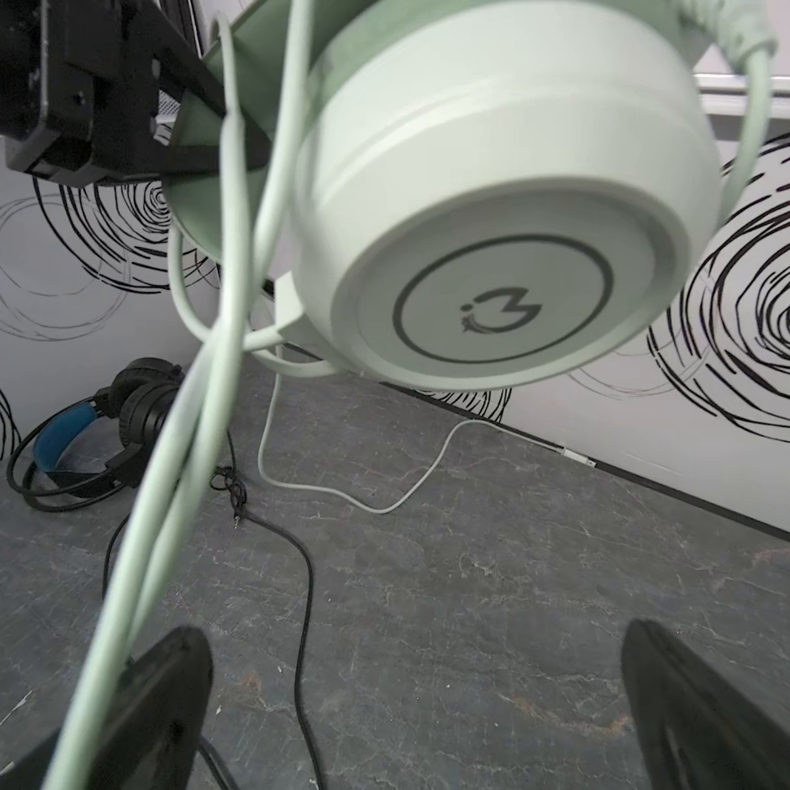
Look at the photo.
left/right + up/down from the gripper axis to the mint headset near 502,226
1.8cm to the right and 7.6cm up

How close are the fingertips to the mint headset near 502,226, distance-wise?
approx. 8.2cm

